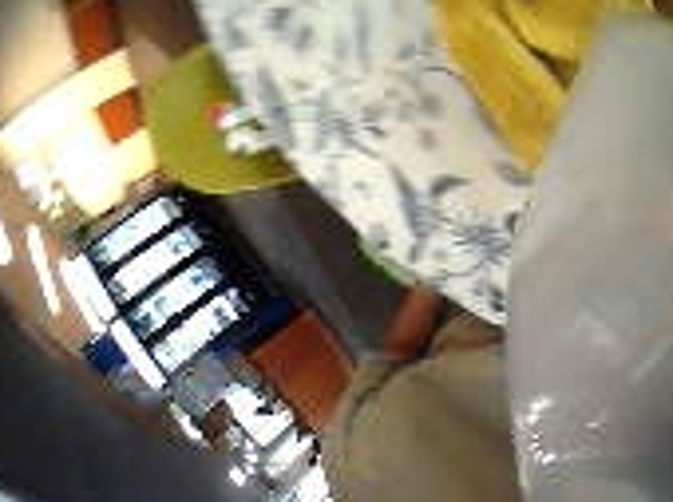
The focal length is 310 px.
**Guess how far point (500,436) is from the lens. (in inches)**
9.8 inches or so.

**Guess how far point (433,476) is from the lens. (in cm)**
Maybe 25.7 centimetres.

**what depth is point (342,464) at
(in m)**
0.379 metres, roughly.

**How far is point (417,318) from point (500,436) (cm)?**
Approximately 31.2 centimetres.

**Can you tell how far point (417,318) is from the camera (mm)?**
552 millimetres, roughly.

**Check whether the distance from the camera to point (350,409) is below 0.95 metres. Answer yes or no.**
yes

